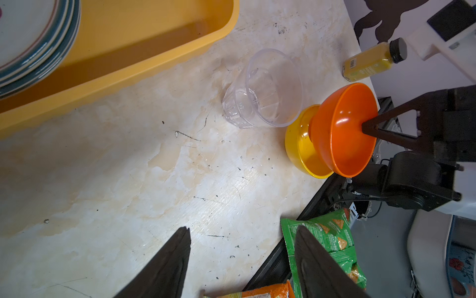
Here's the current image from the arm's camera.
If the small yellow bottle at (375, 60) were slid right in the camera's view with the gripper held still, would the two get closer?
no
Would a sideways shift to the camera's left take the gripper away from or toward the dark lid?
away from
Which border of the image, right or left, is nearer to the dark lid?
right
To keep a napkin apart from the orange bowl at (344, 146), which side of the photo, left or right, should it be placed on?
left
